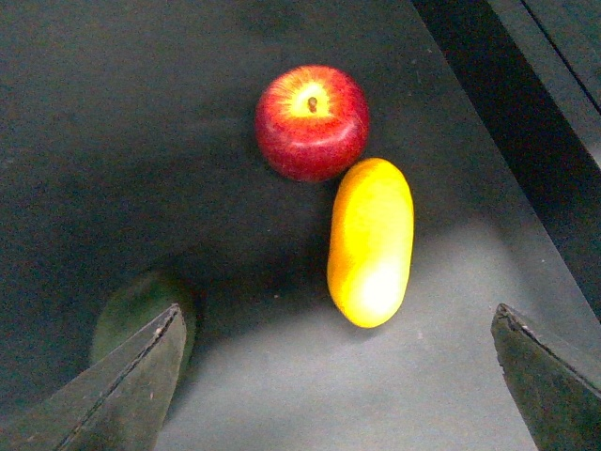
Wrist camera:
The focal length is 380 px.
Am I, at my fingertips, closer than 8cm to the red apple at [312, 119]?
No
